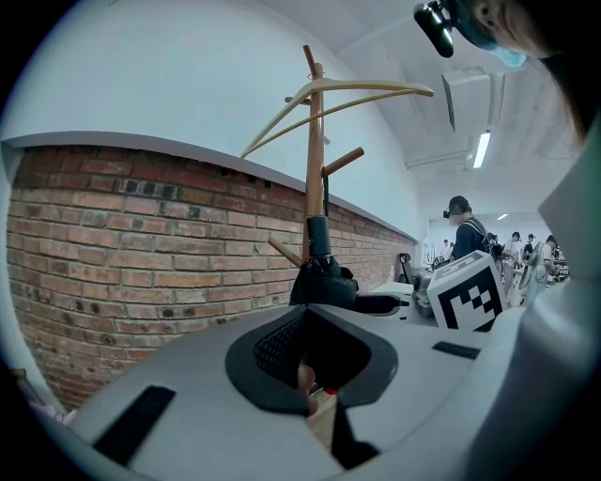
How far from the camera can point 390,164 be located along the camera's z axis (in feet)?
4.521

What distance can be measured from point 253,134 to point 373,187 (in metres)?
0.934

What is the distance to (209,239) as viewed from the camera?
1.469 feet

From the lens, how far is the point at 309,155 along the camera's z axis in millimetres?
254

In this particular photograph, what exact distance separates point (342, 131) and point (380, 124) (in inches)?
47.78

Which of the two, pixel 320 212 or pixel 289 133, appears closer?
pixel 320 212

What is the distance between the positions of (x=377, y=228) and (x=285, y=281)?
1.155m

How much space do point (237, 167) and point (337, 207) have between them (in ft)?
2.176

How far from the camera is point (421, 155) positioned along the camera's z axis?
6.868 feet

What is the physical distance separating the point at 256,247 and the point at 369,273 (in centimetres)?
110.9

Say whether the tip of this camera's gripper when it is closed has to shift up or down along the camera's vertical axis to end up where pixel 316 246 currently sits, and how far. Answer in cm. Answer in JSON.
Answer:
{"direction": "up", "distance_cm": 4.3}

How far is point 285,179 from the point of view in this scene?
0.533m

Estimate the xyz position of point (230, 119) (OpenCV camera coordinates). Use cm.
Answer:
(-22.8, -38.0, 34.2)

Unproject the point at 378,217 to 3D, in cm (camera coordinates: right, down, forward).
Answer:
(61.4, -17.5, 105.3)

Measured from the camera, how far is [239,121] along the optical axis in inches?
14.24

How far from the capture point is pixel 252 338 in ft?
0.205

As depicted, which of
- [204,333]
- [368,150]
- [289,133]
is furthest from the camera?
[368,150]

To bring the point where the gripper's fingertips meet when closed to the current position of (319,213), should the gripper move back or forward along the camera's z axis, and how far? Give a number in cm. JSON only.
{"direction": "forward", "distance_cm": 13.8}

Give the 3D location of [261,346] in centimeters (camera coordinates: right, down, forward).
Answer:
(-2.1, 5.6, 6.2)

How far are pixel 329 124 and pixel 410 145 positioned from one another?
2605 mm

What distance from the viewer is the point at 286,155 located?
0.484 meters

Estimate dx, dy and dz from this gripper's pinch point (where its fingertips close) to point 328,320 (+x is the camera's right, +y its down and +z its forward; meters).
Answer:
(0.009, -0.001, -0.027)

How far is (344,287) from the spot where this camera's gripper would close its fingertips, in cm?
7.5

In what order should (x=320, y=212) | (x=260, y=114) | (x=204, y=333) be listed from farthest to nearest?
(x=260, y=114) → (x=320, y=212) → (x=204, y=333)

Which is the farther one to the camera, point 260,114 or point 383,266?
point 383,266

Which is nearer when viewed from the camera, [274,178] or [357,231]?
[274,178]

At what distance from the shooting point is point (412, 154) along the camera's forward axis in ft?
7.128
